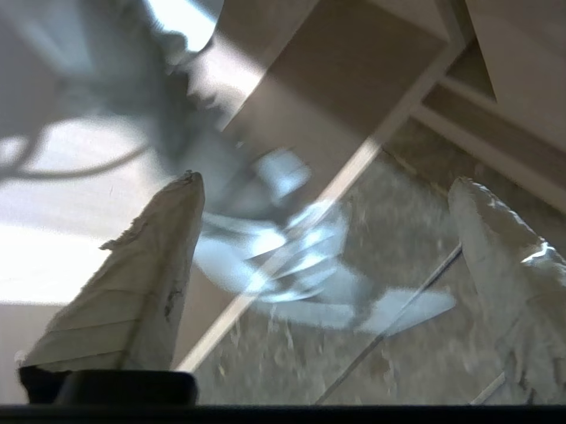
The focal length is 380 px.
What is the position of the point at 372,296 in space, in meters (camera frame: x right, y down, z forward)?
(0.083, 0.078, 0.348)

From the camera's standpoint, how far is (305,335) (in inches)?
15.08

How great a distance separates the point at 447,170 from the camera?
1.091 feet

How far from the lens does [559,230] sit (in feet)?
0.886

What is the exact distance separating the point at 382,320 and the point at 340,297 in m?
0.047

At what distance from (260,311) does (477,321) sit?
0.225 m

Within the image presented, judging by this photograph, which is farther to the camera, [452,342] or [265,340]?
[265,340]

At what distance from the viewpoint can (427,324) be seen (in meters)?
0.313

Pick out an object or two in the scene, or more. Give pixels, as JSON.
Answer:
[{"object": "hair dryer", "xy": [273, 265]}]

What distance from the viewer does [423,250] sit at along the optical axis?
329 millimetres

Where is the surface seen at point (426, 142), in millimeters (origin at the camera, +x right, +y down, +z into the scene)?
(134, -65, 348)

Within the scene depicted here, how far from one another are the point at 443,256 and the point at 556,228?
0.085 meters

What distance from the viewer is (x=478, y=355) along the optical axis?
11.20 inches

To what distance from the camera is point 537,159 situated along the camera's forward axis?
0.725 ft

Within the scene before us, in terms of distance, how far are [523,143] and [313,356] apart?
0.263 metres

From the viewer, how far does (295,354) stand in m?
0.385
